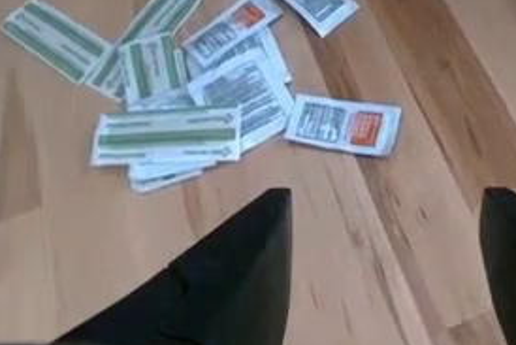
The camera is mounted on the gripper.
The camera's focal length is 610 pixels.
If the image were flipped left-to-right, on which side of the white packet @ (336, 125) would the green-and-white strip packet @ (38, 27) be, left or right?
Right
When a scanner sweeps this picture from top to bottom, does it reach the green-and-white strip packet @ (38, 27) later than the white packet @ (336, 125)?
No
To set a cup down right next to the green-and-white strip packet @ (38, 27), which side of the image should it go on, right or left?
Left
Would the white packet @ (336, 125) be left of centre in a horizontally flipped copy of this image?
Yes
